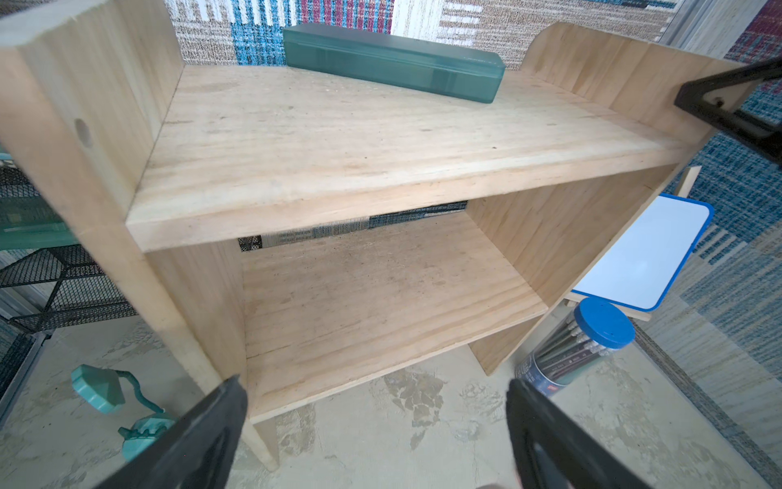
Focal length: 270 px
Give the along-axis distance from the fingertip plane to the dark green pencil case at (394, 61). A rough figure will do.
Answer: 0.19 metres
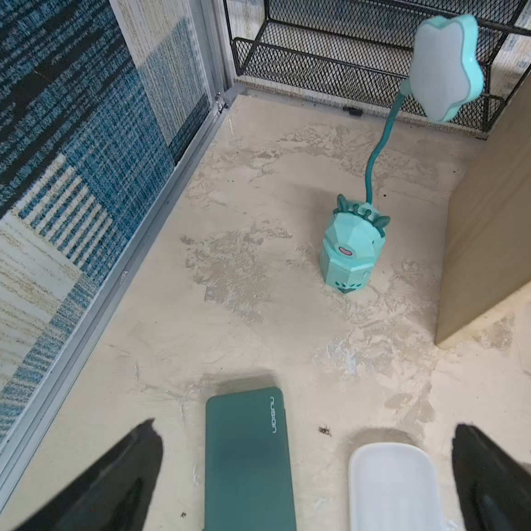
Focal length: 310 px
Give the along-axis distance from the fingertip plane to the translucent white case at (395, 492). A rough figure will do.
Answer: 0.09 metres
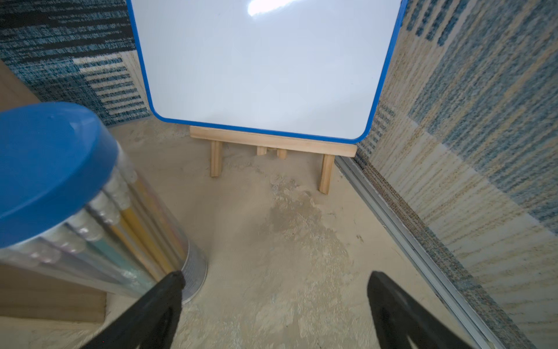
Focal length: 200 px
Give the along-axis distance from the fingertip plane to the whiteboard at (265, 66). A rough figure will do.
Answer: 0.20 metres
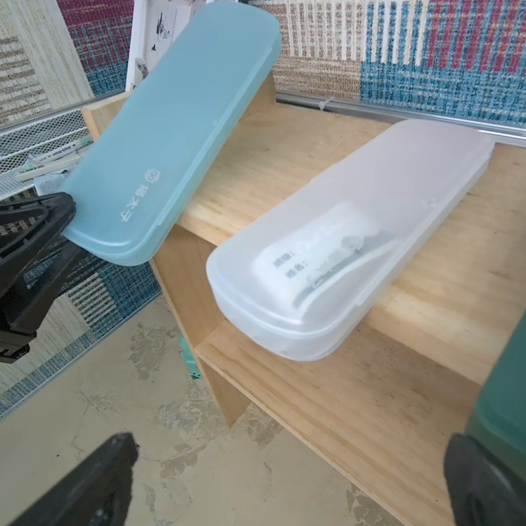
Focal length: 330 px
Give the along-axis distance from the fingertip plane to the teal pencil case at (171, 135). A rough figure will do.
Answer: 0.18 metres
